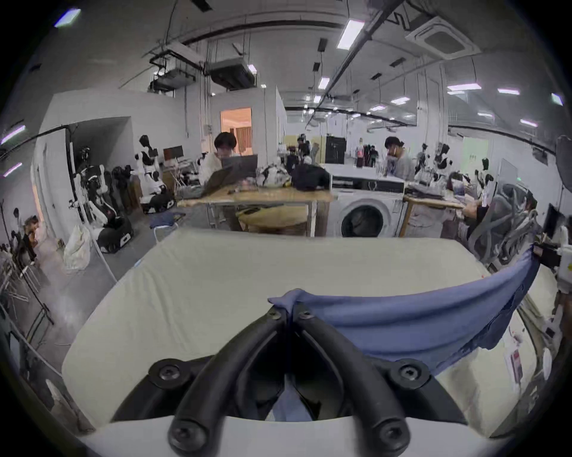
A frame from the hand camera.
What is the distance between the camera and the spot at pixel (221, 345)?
37.4 cm
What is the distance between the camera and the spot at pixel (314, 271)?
67.3 cm
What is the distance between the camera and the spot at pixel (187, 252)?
75.4 cm
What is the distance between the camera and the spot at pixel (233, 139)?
139.0 cm
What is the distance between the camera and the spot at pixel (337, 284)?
60.3 cm
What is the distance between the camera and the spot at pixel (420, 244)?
82.0 cm
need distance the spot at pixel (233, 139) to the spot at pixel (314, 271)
137.9 cm
